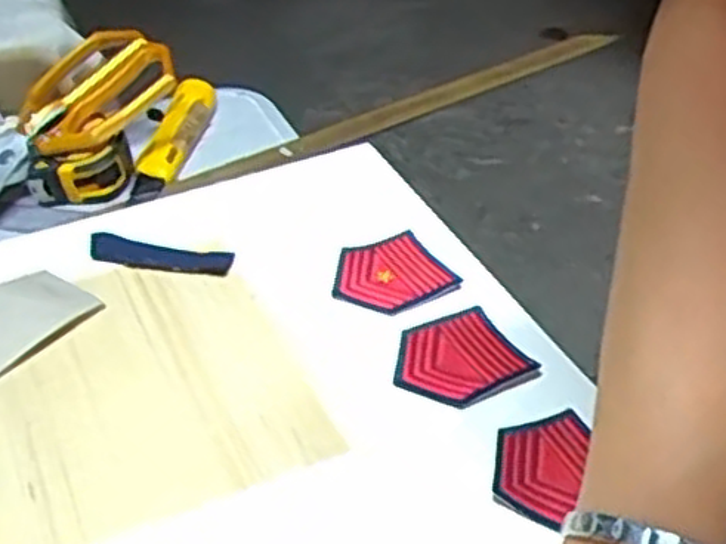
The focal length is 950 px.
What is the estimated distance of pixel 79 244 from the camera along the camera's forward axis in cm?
60.8

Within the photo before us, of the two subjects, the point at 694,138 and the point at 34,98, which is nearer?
the point at 694,138

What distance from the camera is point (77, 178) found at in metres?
0.638

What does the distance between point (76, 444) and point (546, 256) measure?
1440 mm

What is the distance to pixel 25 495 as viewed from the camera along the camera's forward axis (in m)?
0.463

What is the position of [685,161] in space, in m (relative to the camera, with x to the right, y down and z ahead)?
(0.115, -0.039, 0.346)

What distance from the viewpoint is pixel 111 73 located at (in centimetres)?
66.7

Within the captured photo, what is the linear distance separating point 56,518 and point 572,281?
1431 mm

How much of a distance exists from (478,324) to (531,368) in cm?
4.6

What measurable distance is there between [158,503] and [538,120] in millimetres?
1727

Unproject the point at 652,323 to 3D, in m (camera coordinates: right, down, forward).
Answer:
(0.103, 0.018, 0.345)

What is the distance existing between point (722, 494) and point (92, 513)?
28.4 cm

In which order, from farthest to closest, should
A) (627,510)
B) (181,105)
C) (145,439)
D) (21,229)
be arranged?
(181,105)
(21,229)
(145,439)
(627,510)

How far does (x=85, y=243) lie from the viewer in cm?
60.9

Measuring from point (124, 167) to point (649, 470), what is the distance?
0.438m

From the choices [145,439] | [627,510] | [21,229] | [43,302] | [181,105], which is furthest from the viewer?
[181,105]

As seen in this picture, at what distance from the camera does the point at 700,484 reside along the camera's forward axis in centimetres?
32.8

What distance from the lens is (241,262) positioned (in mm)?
597

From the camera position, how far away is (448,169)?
6.370 ft

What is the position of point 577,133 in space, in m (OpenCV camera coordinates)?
(0.456, -0.294, 2.052)

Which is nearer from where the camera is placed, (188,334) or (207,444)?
(207,444)

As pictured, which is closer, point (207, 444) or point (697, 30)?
point (697, 30)

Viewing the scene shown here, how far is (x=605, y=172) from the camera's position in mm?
1952
